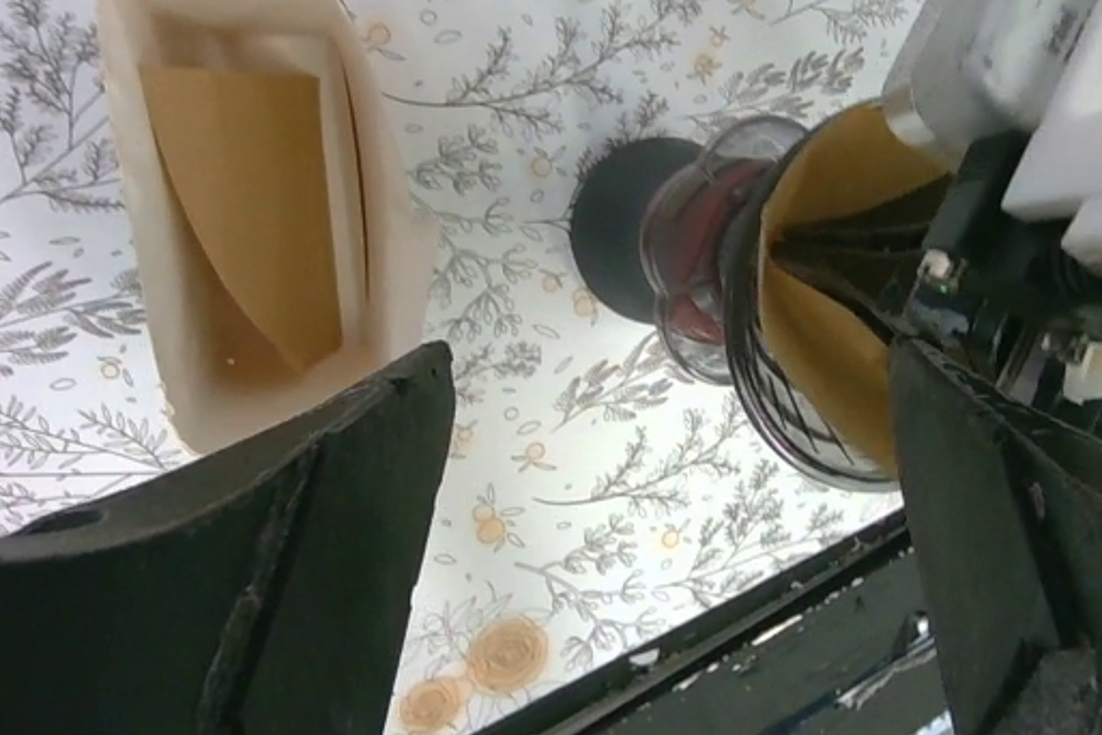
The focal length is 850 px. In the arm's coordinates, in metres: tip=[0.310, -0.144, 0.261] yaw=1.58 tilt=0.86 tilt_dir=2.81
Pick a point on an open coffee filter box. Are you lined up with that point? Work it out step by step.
Open coffee filter box: pixel (254, 228)
Spot straight below the gripper: (473, 259)
Error right in the picture: about -0.083 m
Error up in the picture: about 0.019 m
Picture right, in the arm's axes = (cos(yaw), sin(yaw)) = (cos(1.58), sin(1.58)) = (-0.009, 1.000)
Picture up, in the arm's axes = (-sin(yaw), cos(yaw)) = (-1.000, -0.009)
Move = error right * picture right + error up * picture up = -0.083 * (-0.009, 1.000) + 0.019 * (-1.000, -0.009) = (-0.018, -0.083) m
New position = tip + move = (0.310, -0.144) + (-0.018, -0.083) = (0.292, -0.227) m
Length of the move = sqrt((-0.018)^2 + (-0.083)^2) = 0.085 m
Lined up (within 0.02 m)? 0.085 >= 0.02, so no
